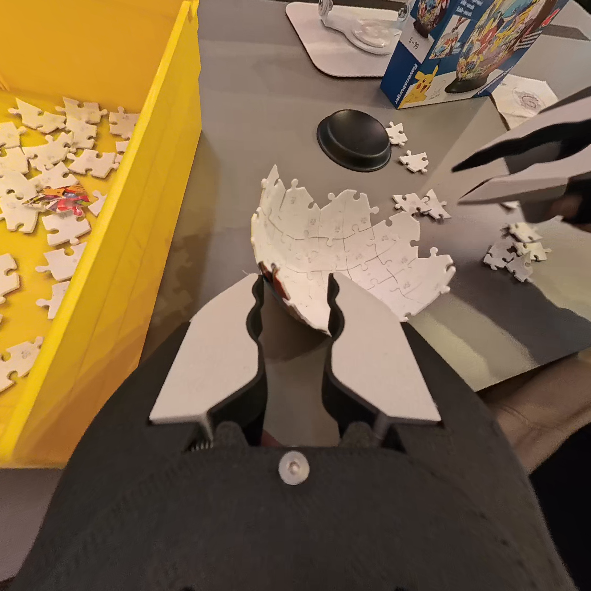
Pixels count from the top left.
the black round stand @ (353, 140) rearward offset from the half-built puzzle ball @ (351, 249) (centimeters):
6.5
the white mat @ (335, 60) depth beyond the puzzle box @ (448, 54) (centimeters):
5.1
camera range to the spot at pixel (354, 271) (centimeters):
20.5
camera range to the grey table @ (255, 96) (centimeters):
28.6
